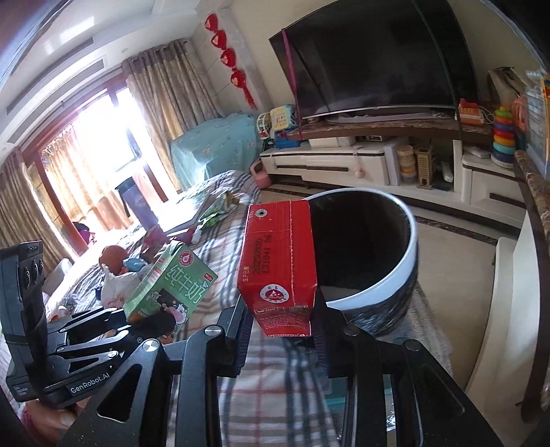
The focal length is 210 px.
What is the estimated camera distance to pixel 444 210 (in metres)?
0.80

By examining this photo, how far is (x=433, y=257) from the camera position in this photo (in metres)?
0.68

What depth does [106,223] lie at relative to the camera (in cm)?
287.6

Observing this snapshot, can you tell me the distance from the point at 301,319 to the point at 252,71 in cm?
215.2

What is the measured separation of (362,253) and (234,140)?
5.742ft

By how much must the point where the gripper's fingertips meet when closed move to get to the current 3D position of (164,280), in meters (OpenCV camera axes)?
(-0.094, -0.001, 0.022)

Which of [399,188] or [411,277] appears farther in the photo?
[399,188]

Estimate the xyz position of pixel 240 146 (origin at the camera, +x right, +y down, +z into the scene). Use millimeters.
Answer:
(-342, -793, 1737)

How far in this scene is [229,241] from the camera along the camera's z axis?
13.32 inches

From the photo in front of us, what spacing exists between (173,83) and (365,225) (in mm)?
2840

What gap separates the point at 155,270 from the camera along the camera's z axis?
15.7 cm

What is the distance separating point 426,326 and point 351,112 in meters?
1.28

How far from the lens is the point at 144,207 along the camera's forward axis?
577mm

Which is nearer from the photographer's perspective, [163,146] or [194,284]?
[194,284]

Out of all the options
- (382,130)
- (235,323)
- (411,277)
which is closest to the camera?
(235,323)

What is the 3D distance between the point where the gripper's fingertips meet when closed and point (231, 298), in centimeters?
12.0

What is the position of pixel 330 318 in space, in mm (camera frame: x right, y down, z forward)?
(22, 36, 87)

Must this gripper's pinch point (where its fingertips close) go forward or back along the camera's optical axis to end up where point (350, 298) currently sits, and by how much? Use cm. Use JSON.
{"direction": "forward", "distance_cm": 2.3}

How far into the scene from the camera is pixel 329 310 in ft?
0.30

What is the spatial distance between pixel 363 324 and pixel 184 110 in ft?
9.33

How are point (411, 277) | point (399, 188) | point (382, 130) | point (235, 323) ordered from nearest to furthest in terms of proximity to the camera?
point (235, 323) → point (411, 277) → point (382, 130) → point (399, 188)

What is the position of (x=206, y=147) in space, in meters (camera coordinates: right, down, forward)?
(-0.693, -0.841, 1.794)

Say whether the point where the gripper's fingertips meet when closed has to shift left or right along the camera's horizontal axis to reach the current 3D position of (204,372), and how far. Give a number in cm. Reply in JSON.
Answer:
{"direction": "left", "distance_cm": 2.5}

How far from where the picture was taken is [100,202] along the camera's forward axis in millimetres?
2712

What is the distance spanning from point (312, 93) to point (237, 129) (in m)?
0.81

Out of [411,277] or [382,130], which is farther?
[382,130]

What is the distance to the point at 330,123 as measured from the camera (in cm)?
120.2
